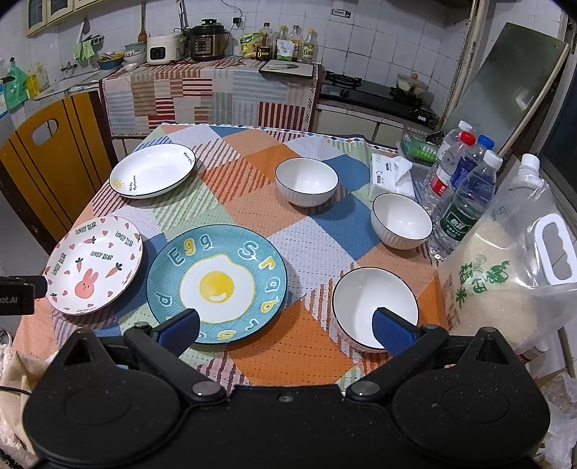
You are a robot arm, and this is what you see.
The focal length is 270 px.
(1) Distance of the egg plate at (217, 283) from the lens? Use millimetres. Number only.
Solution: 390
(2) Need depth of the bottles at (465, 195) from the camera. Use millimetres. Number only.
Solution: 371
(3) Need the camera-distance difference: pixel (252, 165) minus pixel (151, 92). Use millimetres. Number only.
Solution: -673
